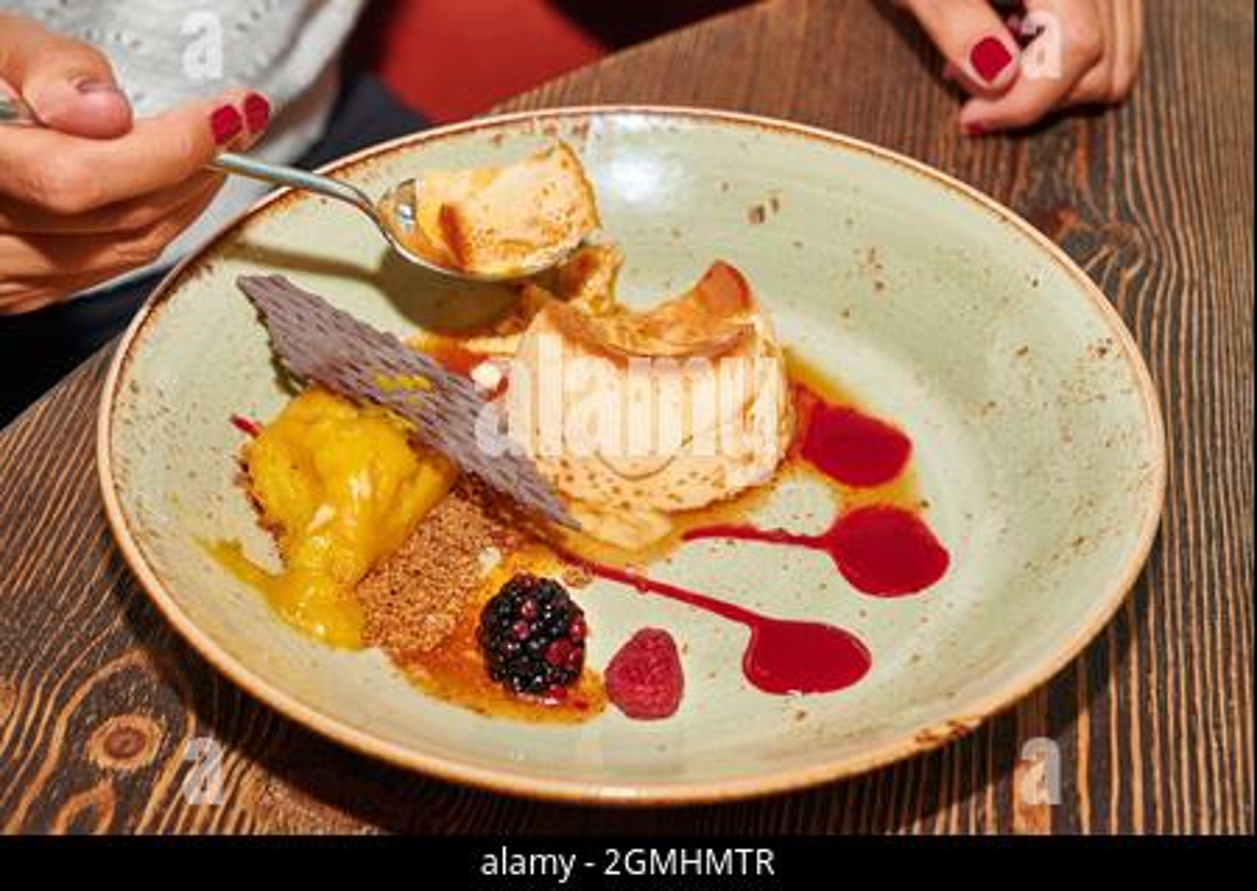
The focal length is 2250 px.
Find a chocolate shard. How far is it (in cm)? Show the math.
Location: (398, 389)
Endpoints: (238, 277), (576, 523)
Span in pixels = √((576 - 238)² + (523 - 277)²) = 418 px
Real span ≈ 10.3 cm
Distance from the camera = focal length × real span / span in pixels = 2250 × 10.3 / 418 = 55.4 cm
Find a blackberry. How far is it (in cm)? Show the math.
Location: (532, 638)
Endpoints: (520, 576), (546, 694)
Span in pixels = √((546 - 520)² + (694 - 576)²) = 121 px
Real span ≈ 2.8 cm
Distance from the camera = focal length × real span / span in pixels = 2250 × 2.8 / 121 = 52.1 cm
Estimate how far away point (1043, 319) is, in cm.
58.0
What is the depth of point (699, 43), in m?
0.723
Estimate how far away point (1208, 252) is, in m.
0.660
